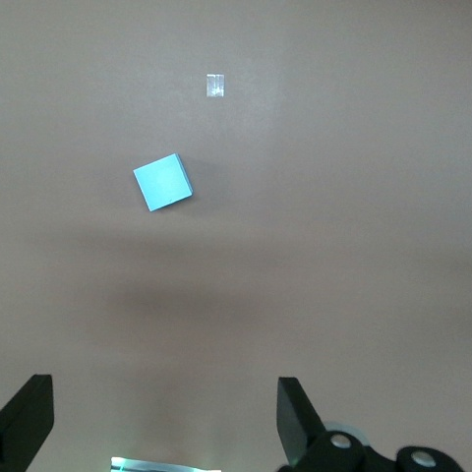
Prompt: Am I to the right of the blue block, meaning I should slide left? True or false?
Response: True.

Prompt: I'd like the distance from the camera to the blue block. In millimeters, please.
Response: 520 millimeters.

Prompt: Tell me whether the blue block is above or below the gripper axis in the wrist view, and how far. In millimeters, please.
Response: 113 millimeters up.

